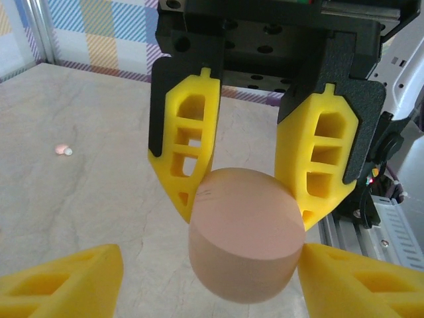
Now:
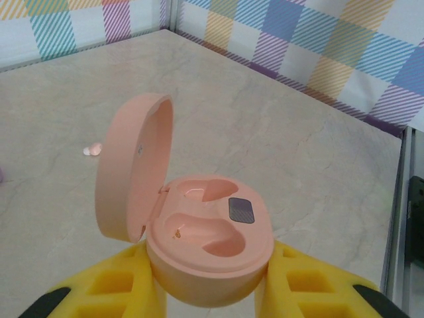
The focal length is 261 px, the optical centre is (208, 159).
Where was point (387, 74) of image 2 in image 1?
hidden
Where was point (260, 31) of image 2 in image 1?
[146, 43]
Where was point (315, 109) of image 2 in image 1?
[220, 106]
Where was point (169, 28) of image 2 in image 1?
[47, 60]
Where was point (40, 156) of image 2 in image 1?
out of view
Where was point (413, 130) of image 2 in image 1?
hidden
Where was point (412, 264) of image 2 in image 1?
[340, 221]
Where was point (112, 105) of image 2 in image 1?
[0, 169]
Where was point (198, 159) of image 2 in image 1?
[120, 197]
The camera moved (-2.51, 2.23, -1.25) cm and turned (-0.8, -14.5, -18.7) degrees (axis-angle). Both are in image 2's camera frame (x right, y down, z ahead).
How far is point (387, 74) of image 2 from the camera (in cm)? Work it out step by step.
Same point in image 1: hidden, so can't triangulate
Depth by eye ≈ 60.6 cm
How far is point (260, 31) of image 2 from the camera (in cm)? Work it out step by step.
Same point in image 1: (146, 43)
Lens distortion: small
Corrected for the turn = (146, 43) rotated by (0.8, 14.5, 18.7) degrees = (252, 37)
Disparity in x = 252 − 260 = -8 px, too small to triangulate
Depth by eye ≈ 71.6 cm
